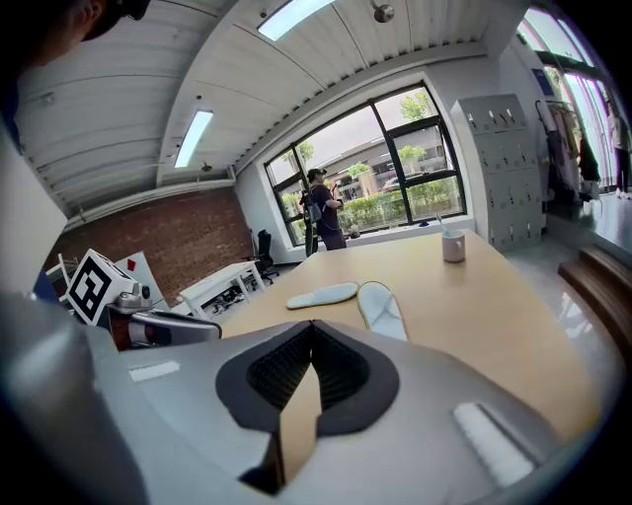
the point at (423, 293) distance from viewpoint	0.33 m
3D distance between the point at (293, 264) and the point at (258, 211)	1.48 m
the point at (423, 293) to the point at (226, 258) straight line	3.59 m
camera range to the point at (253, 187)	3.08 m
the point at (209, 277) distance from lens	1.51 m
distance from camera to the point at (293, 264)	3.37 m
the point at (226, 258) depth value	3.10 m
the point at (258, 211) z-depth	3.28 m
